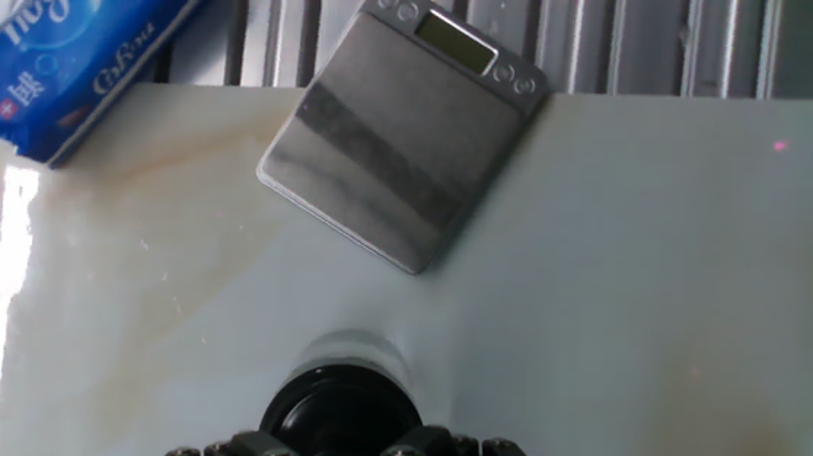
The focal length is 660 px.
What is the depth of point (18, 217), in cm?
36.3
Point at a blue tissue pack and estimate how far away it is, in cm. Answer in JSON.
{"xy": [41, 66], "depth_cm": 31.8}
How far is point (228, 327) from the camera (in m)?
0.36
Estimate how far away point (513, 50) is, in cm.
35.3
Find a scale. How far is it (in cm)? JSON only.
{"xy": [407, 139], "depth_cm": 34.0}
